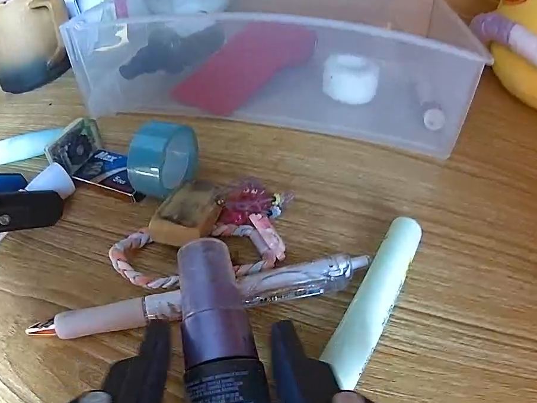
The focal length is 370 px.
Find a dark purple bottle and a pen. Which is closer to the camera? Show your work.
Dark purple bottle: pixel (224, 381), depth ≈ 9.5 cm
Pen: pixel (129, 314), depth ≈ 13.7 cm
Compare the depths: 9.5 < 13.7
Closer: dark purple bottle
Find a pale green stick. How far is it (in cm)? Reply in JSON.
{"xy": [373, 298], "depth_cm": 12.8}
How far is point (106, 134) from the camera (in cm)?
23.9
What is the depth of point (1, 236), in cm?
18.7
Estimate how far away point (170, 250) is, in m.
0.17
